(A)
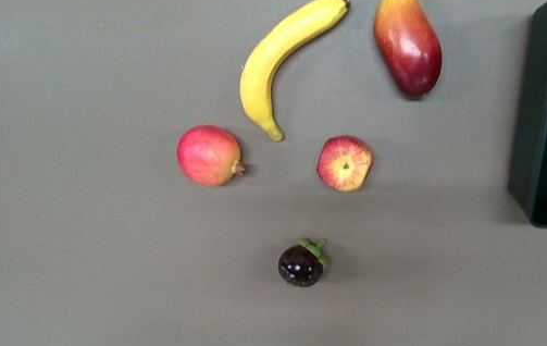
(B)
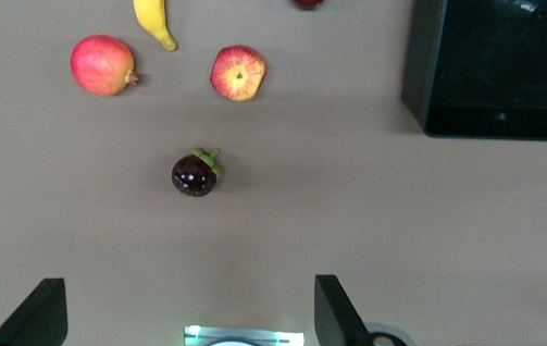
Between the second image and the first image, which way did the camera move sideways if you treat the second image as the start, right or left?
left
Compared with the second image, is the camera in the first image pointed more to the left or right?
left
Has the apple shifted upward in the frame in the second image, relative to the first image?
yes
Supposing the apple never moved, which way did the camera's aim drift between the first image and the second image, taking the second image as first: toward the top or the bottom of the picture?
the top
